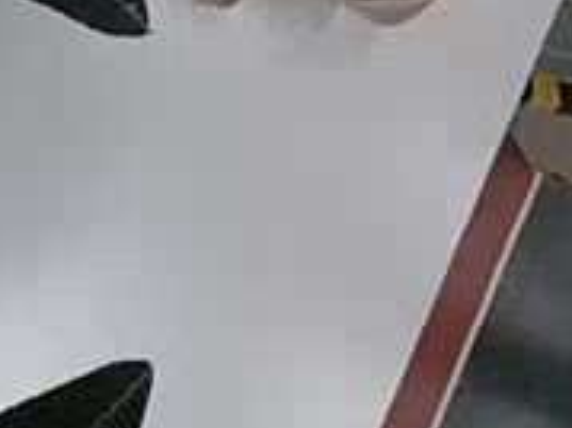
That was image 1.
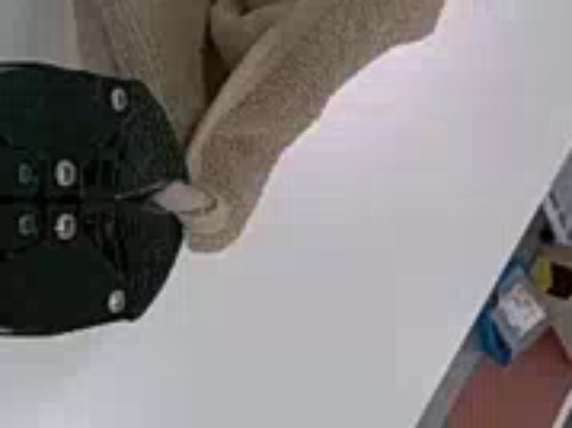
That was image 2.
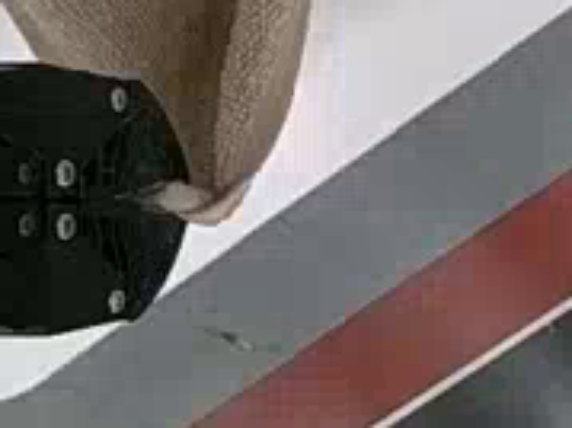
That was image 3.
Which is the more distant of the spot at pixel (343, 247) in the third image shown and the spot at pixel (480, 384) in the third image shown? The spot at pixel (480, 384) in the third image shown, by depth.
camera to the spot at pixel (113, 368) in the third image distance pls 195 cm, roughly.
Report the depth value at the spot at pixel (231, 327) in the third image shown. Looks like 199 cm.
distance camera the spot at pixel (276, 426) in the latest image Roughly 255 cm.
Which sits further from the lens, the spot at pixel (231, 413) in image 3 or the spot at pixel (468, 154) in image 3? I'd go with the spot at pixel (231, 413) in image 3.
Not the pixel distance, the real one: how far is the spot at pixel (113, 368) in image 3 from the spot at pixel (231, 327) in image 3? Straight line: 32 cm.
